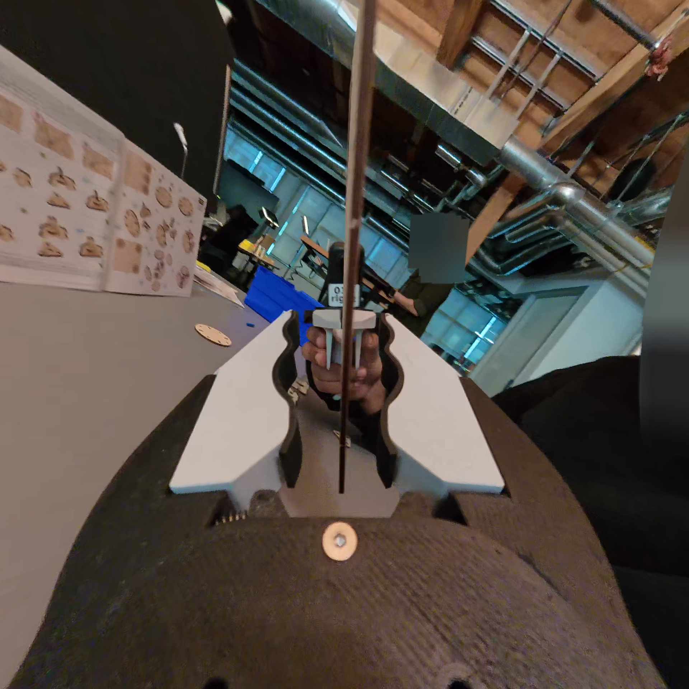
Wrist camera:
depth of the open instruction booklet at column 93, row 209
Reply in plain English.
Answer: It's roughly 29.7cm from the lens.
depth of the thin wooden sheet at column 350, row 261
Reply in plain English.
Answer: It's roughly 10.6cm from the lens.
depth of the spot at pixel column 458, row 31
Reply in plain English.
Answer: It's roughly 223.4cm from the lens.
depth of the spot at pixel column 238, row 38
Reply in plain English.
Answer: It's roughly 414.4cm from the lens.
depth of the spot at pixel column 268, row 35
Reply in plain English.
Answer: It's roughly 375.4cm from the lens.
